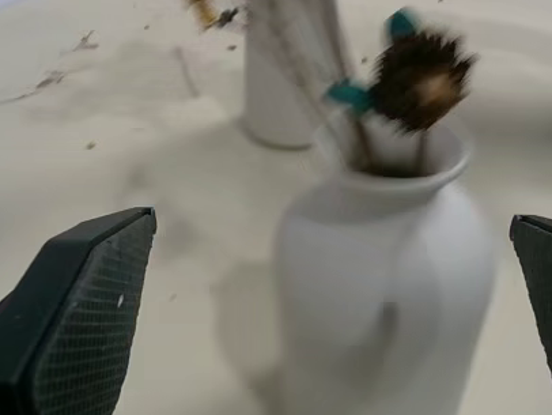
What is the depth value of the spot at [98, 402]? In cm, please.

8

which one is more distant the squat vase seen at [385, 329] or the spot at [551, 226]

squat vase seen at [385, 329]

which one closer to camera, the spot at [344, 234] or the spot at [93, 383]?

spot at [93, 383]

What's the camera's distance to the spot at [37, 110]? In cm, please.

47

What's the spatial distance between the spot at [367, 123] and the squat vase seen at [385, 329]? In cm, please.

6

